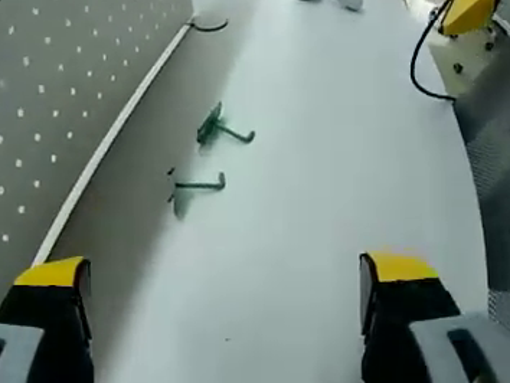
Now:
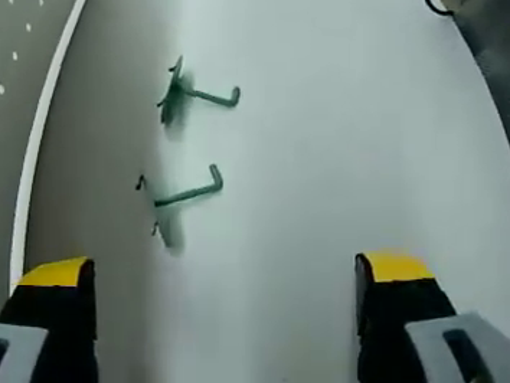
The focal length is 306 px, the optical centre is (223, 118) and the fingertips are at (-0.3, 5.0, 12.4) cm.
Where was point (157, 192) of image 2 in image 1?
[180, 179]
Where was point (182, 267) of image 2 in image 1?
[180, 228]
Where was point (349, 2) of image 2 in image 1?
[360, 85]
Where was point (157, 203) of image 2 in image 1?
[177, 185]
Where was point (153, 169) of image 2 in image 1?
[182, 167]
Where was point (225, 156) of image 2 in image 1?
[232, 170]
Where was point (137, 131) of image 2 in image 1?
[178, 143]
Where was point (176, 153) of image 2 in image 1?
[201, 162]
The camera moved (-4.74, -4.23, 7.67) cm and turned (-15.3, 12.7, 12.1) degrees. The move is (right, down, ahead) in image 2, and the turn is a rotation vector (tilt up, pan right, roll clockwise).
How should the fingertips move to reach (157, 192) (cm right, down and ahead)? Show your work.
Same point in image 1: (180, 179)
Lens distortion: small
With the camera's turn undone = (180, 179) rotated by (15.3, -12.7, -12.1) degrees = (115, 113)
Disparity in y = 113 − 192 = -79 px
Pixels from centre = 113 − 118 = -5 px
Depth = (focal length × move down − pixels from centre × move ahead) ÷ disparity = (306 × (-4.23) − (-5) × 7.67) ÷ (-79) = (-1294.38 − (-38.35)) ÷ (-79) = -1256.03 ÷ (-79) = 15.9 cm
Right of the camera = (x − centre x) × depth ÷ focal length = (157 − 223) × 15.9 ÷ 306 = -3.4 cm
Down from the camera = (y − centre y) × depth ÷ focal length = (192 − 118) × 15.9 ÷ 306 = 3.8 cm
Offset = (right, down, depth) − fingertips = (-3.4, 3.8, 15.9) − (-0.3, 5.0, 12.4) = (-3.1, -1.2, 3.5) cm
If I closed now, would that point be between the fingertips? no
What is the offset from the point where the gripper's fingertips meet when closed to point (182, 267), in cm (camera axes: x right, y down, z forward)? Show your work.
Same point in image 1: (180, 228)
Lens distortion: large, but it mostly cancels out here
With the camera's turn undone = (180, 228) rotated by (15.3, -12.7, -12.1) degrees = (128, 159)
Disparity in y = 159 − 267 = -108 px
Pixels from centre = 159 − 118 = 41 px
Depth = (focal length × move down − pixels from centre × move ahead) ÷ disparity = (306 × (-4.23) − 41 × 7.67) ÷ (-108) = (-1294.38 − 314.47) ÷ (-108) = -1608.85 ÷ (-108) = 14.9 cm
Right of the camera ≈ -2.2 cm
Down from the camera ≈ 8.0 cm
Offset = (right, down, depth) − fingertips = (-2.2, 8.0, 14.9) − (-0.3, 5.0, 12.4) = (-1.9, 3.0, 2.5) cm
If I closed now, would that point be between the fingertips? no
